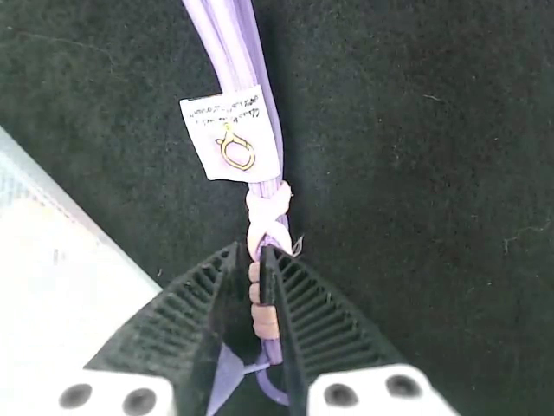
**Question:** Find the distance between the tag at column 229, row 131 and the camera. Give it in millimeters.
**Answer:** 124 millimeters.

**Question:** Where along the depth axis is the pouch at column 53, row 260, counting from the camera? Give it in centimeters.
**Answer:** 13.5 centimeters.

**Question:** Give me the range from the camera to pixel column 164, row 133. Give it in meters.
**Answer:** 0.140 meters.

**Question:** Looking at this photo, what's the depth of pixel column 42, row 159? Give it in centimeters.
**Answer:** 13.5 centimeters.

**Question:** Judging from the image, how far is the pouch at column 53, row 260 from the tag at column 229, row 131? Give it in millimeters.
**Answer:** 76 millimeters.

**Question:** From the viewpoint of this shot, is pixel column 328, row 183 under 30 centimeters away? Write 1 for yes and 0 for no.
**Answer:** 1

